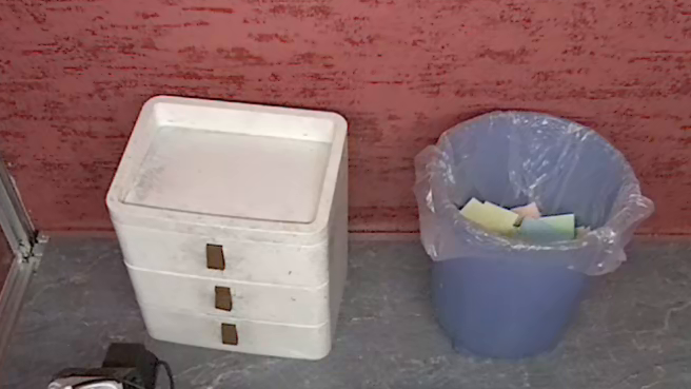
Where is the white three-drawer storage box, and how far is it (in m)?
(235, 236), 0.908 m
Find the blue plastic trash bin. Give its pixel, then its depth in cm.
(517, 247), 84.5 cm
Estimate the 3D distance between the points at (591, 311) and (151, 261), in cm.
64.3
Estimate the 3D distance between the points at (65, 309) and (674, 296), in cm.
92.2
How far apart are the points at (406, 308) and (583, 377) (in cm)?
27.6
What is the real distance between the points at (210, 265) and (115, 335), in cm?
25.3
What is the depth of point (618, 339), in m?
1.114
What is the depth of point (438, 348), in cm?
109.8
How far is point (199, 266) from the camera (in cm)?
94.9
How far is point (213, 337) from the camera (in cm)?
105.7
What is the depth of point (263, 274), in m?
0.953
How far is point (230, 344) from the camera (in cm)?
106.1
